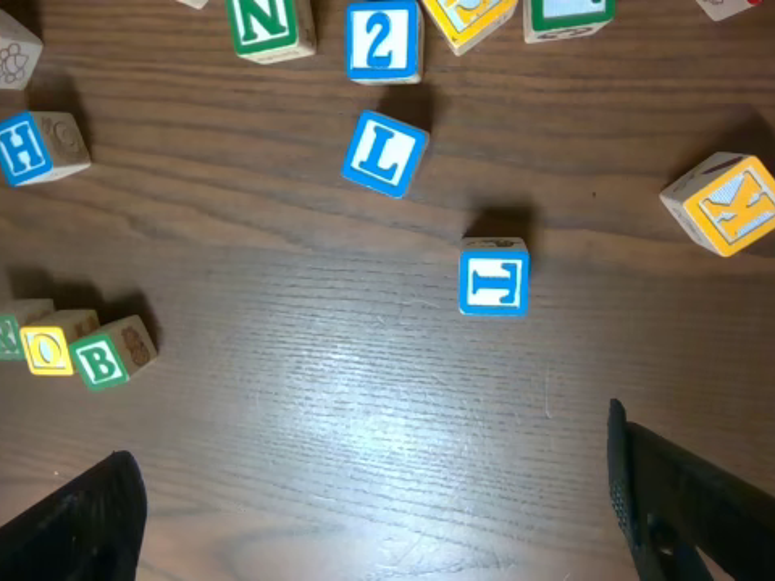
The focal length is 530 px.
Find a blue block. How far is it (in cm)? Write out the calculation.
Pixel: (386, 147)
Opposite edges: (371, 187), (397, 121)
Size in pixels = √((397 - 371)² + (187 - 121)²) = 71 px
Actual size ≈ 3.0 cm
Distance from the camera = focal length × actual size / size in pixels = 530 × 3.0 / 71 = 22.4 cm
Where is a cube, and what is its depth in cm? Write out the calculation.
Pixel: (727, 202)
Opposite edges: (700, 165), (754, 239)
Size in pixels = √((754 - 700)² + (239 - 165)²) = 92 px
Actual size ≈ 3.8 cm
Distance from the camera = focal length × actual size / size in pixels = 530 × 3.8 / 92 = 21.9 cm
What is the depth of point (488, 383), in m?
0.28
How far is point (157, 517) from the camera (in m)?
0.36
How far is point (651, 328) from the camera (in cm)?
25.6
